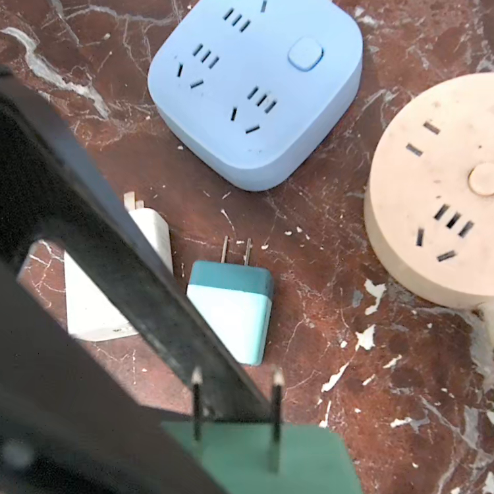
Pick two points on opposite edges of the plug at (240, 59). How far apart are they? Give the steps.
Actual size ~ 10.2 cm
Edges: (186, 15), (329, 131)
Size in pixels = sqrt((329 - 186)**2 + (131 - 15)**2) = 184 px
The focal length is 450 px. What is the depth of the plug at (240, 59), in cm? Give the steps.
Depth = focal length * actual size / size in pixels = 450 * 10.2 / 184 = 24.9 cm
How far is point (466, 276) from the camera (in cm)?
19.6
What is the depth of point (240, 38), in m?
0.240
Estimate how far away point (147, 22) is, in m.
0.294
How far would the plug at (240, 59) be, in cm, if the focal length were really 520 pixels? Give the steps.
Depth = focal length * actual size / size in pixels = 520 * 10.2 / 184 = 28.8 cm
